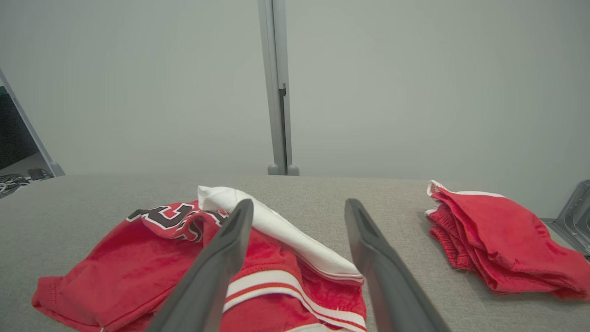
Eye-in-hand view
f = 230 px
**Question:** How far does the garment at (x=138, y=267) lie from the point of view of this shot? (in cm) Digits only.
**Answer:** 22.7

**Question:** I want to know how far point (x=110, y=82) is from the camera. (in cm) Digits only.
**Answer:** 73.4

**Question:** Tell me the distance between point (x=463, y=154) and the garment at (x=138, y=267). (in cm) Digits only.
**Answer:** 84.0

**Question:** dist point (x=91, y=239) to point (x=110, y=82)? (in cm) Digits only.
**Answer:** 67.5

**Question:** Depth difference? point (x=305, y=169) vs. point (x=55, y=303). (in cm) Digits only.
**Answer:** 59.6

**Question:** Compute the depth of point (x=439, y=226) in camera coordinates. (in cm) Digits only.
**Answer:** 29.0

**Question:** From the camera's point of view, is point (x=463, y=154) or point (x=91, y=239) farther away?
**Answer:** point (x=463, y=154)

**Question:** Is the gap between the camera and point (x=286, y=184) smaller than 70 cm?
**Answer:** yep

